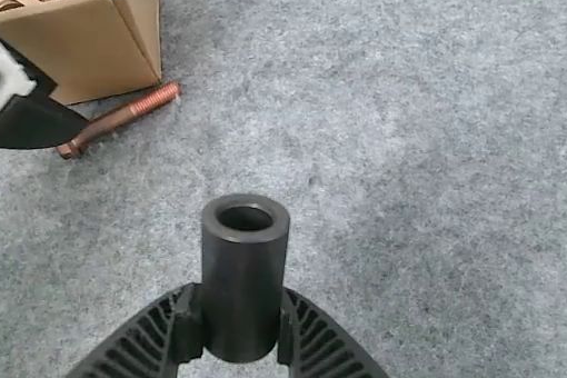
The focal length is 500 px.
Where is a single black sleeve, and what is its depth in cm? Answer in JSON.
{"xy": [244, 268], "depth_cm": 10.9}
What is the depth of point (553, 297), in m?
0.211
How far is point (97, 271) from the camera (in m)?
0.252
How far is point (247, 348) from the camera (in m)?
0.121
